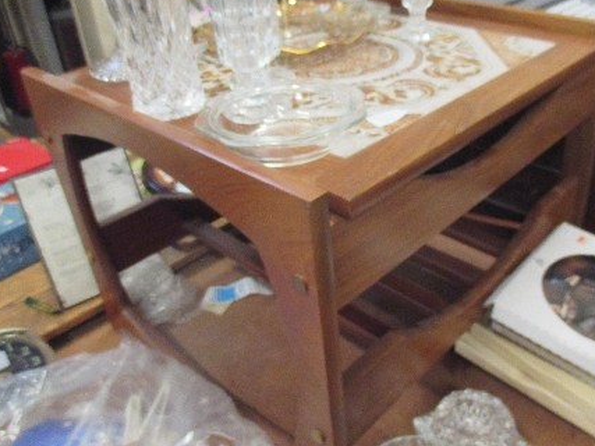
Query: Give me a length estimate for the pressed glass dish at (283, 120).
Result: approx. 0.181 metres
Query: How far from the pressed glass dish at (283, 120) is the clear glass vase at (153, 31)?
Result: approx. 0.184 metres
